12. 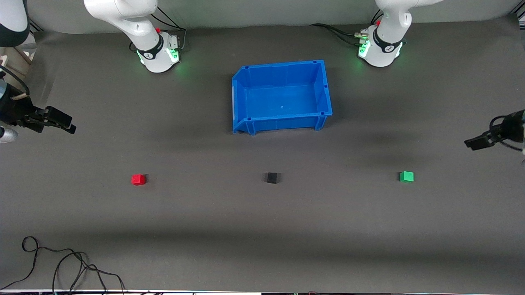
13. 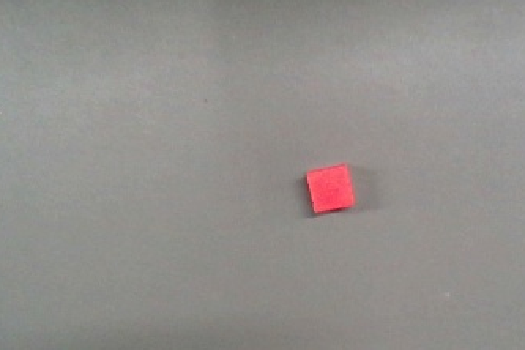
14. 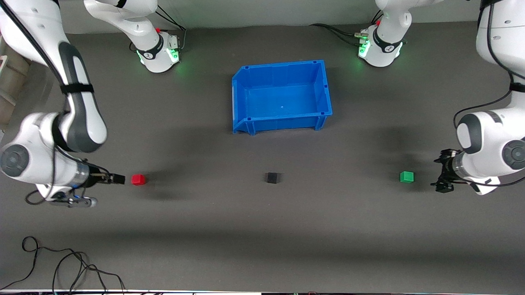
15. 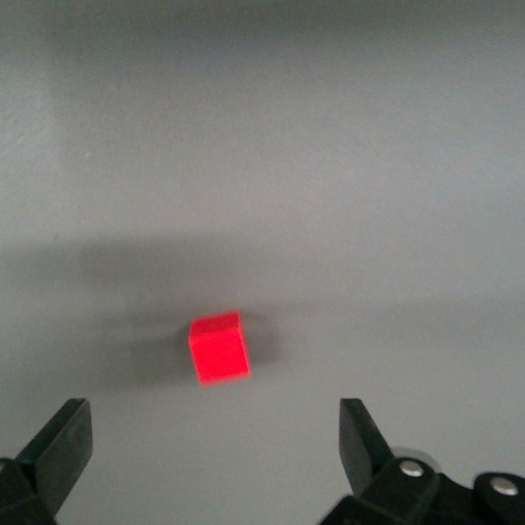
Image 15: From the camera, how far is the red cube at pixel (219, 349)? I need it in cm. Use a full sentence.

The camera sees the red cube at pixel (219, 349) at a depth of 27.3 cm.

